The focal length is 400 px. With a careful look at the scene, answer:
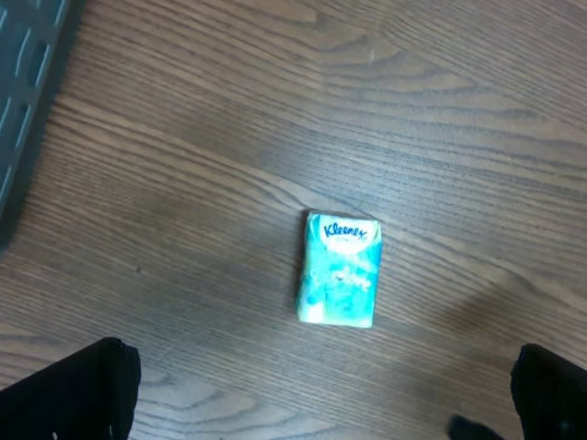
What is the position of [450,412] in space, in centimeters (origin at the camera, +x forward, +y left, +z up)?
(30.7, -12.6, -15.4)

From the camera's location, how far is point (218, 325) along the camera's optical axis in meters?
0.293

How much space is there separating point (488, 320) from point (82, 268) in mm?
306

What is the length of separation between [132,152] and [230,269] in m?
0.106

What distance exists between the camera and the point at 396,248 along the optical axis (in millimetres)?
298

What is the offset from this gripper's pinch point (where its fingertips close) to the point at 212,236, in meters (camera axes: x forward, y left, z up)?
(0.195, 0.064, 0.022)

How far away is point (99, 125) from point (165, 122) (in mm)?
44

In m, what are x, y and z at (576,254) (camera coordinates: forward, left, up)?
(0.306, -0.231, -0.029)

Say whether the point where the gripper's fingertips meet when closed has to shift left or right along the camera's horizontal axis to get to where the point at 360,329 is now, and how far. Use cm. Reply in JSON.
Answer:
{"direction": "right", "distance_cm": 4.5}

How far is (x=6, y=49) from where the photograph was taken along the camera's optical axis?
19.7 cm

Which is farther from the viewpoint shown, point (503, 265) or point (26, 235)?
point (503, 265)

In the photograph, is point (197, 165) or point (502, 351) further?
point (502, 351)

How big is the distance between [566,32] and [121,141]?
1.139 ft

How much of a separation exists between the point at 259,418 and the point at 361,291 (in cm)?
12.7

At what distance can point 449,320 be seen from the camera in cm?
30.3

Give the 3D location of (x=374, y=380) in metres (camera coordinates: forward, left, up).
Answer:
(0.302, -0.063, -0.124)

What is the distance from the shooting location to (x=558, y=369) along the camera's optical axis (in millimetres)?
75

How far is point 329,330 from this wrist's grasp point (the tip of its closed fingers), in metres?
0.210

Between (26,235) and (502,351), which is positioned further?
(502,351)

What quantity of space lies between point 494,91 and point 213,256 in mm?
247

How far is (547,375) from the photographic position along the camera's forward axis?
0.078m

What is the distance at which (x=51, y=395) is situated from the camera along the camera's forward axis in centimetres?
7.3

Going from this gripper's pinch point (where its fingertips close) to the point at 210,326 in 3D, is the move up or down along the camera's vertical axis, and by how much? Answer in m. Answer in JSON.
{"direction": "down", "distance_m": 0.044}

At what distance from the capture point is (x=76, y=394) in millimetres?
79

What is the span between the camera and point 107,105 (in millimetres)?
281
